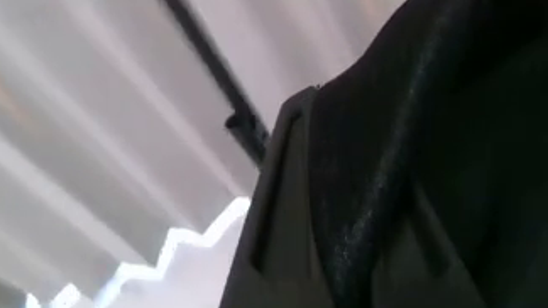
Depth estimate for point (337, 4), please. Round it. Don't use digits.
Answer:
One hundred eighteen centimetres
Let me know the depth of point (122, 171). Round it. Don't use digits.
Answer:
One hundred thirty-four centimetres
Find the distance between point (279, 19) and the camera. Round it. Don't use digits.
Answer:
One hundred eighteen centimetres
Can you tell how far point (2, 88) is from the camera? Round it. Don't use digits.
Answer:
One hundred twelve centimetres
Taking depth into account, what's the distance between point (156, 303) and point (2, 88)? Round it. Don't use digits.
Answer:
Sixty-seven centimetres
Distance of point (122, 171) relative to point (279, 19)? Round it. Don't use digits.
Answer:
Fifty-three centimetres
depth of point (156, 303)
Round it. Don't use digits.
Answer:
One hundred forty-five centimetres
